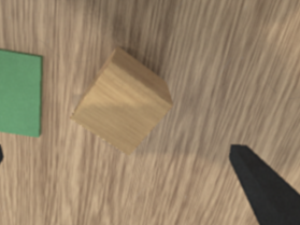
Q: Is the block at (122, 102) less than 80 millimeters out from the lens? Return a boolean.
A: false
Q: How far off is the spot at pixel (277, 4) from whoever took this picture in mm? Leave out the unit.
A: 179
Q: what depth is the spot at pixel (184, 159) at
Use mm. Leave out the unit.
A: 229
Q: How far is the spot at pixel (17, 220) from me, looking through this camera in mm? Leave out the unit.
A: 252
